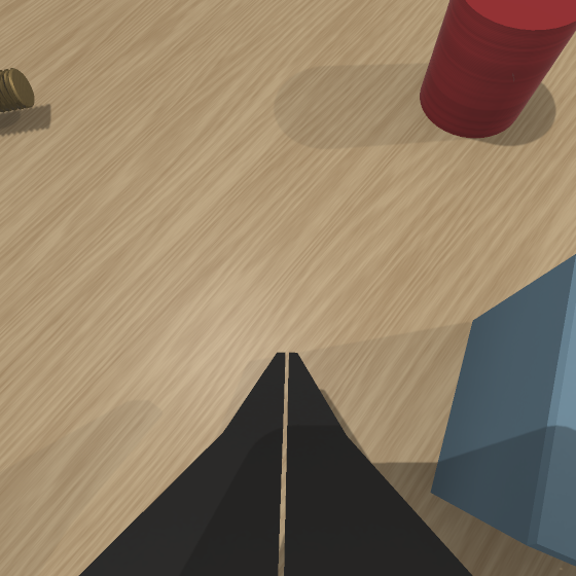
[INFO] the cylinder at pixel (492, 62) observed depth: 5.3 in
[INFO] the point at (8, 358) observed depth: 5.7 in
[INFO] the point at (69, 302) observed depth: 6.0 in
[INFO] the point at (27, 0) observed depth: 8.4 in
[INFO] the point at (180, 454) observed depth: 5.2 in
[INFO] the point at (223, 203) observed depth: 6.4 in
